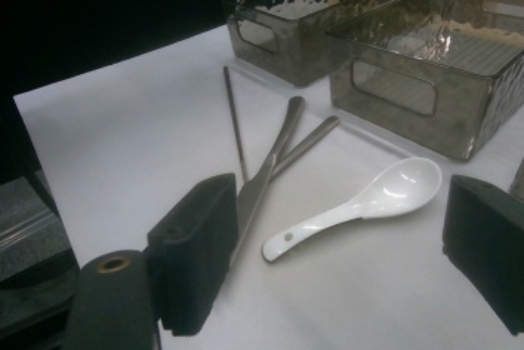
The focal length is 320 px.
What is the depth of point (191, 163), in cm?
29.3
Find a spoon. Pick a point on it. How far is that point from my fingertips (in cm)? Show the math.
Where the fingertips would meet: pixel (337, 191), depth: about 11.2 cm
Spoon: pixel (403, 189), depth: about 23.9 cm
Forward = object depth - fingertip depth = 23.9 - 11.2 = 12.7 cm
Right of the fingertips: about 5.9 cm
Down from the fingertips: about 0.6 cm
Total distance = sqrt(forward^2 + right^2 + down^2) = sqrt(12.7^2 + 5.9^2 + 0.6^2) = 14.0 cm
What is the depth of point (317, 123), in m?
0.320
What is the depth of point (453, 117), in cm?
24.0
